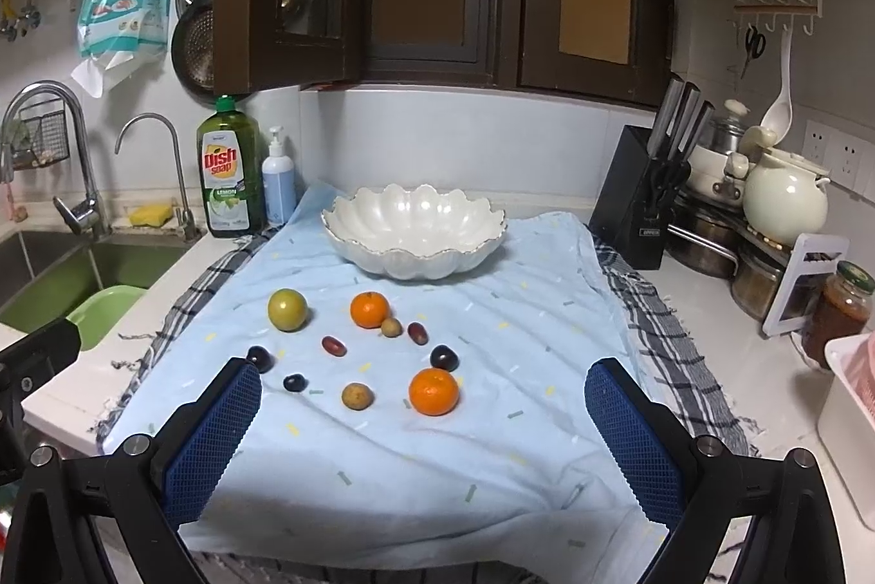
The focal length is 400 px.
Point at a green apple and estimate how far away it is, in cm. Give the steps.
Pixel: (287, 309)
Edges: (278, 290), (298, 330)
Span in pixels = sqrt((298 - 278)**2 + (330 - 290)**2) = 45 px
True span ~ 5.1 cm
Depth = focal length * true span / span in pixels = 400 * 5.1 / 45 = 45.3 cm
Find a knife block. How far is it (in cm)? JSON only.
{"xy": [643, 197], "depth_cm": 57.0}
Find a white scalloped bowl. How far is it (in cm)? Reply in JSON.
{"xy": [415, 226], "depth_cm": 70.5}
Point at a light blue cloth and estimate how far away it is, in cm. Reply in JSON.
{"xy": [418, 443], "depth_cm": 30.6}
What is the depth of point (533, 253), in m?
0.644
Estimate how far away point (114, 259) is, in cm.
68.1
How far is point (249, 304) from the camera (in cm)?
47.6
